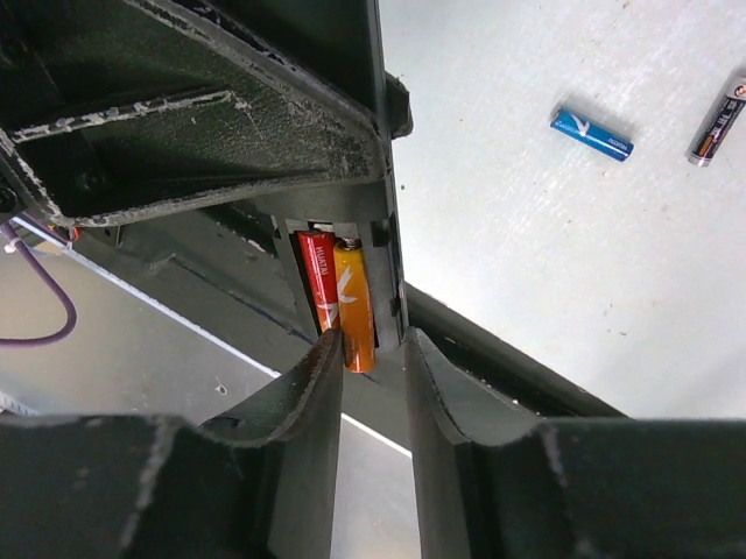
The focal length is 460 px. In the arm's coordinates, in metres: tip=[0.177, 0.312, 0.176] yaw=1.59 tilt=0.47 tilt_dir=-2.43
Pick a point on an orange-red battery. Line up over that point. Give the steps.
Orange-red battery: at (356, 313)
Where the gripper would land: (374, 334)
Offset right in the image ≈ -0.004 m
Offset up in the image ≈ 0.013 m
Image right, in the arm's axes = (cos(yaw), sin(yaw)) = (cos(1.59), sin(1.59)) = (-0.019, 1.000)
Image up, in the arm's axes = (-sin(yaw), cos(yaw)) = (-1.000, -0.019)
Move = offset right × image right + offset up × image up = -0.004 × (-0.019, 1.000) + 0.013 × (-1.000, -0.019) = (-0.013, -0.004) m
Target = tip + move = (0.177, 0.312) + (-0.013, -0.004) = (0.164, 0.308) m
Length of the move = √((-0.013)² + (-0.004)²) = 0.014 m
Lined up to begin with (within 0.02 m)? 0.014 < 0.02, so yes
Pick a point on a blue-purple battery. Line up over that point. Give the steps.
Blue-purple battery: at (574, 125)
Where the gripper would land: (374, 334)
Offset right in the image ≈ 0.060 m
Offset up in the image ≈ 0.041 m
Image right, in the arm's axes = (cos(yaw), sin(yaw)) = (cos(1.59), sin(1.59)) = (-0.019, 1.000)
Image up, in the arm's axes = (-sin(yaw), cos(yaw)) = (-1.000, -0.019)
Move = offset right × image right + offset up × image up = 0.060 × (-0.019, 1.000) + 0.041 × (-1.000, -0.019) = (-0.042, 0.059) m
Target = tip + move = (0.177, 0.312) + (-0.042, 0.059) = (0.135, 0.371) m
Length of the move = √((-0.042)² + 0.059²) = 0.072 m
Lined up to begin with (within 0.02 m)? 0.072 ≥ 0.02, so no
